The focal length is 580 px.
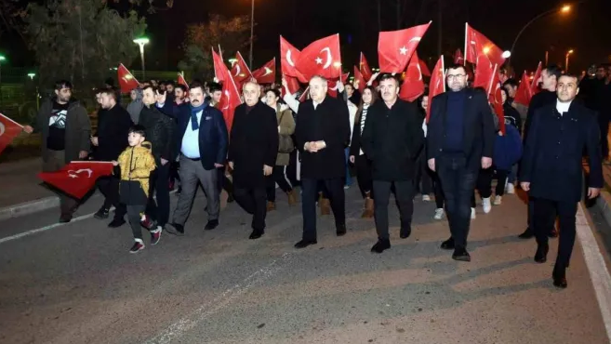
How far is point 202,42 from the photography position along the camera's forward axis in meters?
39.1

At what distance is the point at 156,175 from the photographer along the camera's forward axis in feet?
23.3

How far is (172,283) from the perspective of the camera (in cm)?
553

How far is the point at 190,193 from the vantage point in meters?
7.48

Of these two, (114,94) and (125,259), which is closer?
(125,259)

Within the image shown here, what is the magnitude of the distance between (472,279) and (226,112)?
455cm

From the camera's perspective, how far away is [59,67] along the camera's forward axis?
16.3 metres

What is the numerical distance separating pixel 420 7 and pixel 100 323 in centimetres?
3430

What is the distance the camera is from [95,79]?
16.2 metres

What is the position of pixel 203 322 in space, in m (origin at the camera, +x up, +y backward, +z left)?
(-1.19, -4.59, 0.81)

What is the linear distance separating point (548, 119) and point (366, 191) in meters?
3.49

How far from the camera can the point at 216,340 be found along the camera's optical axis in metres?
4.26

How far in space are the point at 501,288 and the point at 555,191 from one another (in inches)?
40.1

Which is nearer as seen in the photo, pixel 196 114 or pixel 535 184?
pixel 535 184

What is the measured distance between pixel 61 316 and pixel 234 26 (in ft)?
118

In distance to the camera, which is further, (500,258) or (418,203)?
(418,203)

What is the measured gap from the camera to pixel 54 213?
8.93 m

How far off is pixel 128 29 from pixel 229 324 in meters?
14.2

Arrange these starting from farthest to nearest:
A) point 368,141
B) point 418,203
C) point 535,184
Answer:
point 418,203
point 368,141
point 535,184

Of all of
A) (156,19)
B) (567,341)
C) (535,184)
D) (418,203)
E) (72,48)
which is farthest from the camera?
(156,19)

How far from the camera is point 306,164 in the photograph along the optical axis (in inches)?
268

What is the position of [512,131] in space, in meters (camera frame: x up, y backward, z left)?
(0.60, -8.63, -3.08)

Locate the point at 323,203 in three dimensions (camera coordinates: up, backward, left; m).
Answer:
(-0.46, -8.55, -0.26)
